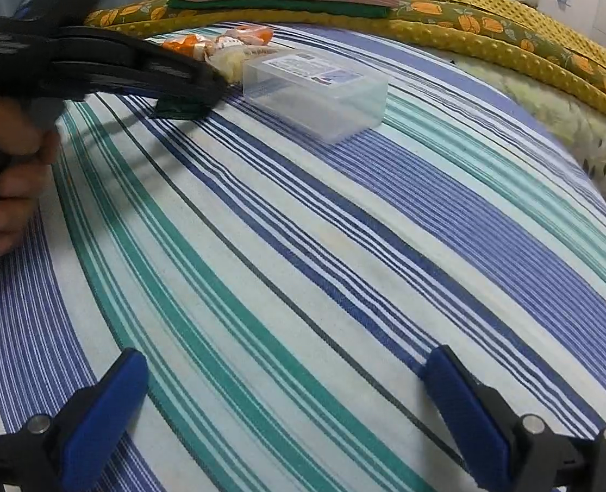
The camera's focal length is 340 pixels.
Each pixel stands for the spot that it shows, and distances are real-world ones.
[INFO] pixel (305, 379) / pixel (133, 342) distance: 6.6 centimeters.
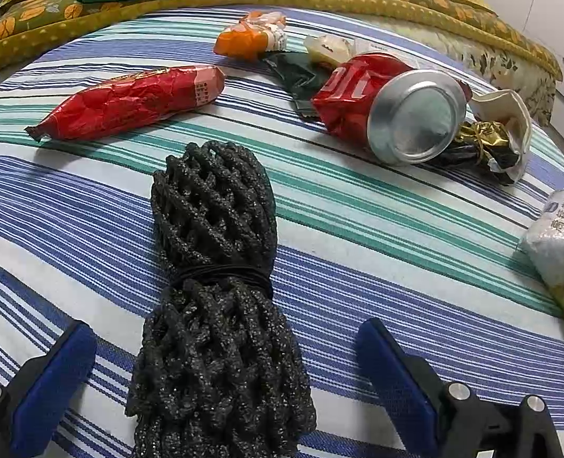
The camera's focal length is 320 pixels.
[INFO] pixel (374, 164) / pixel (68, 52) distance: 33.2 centimeters.
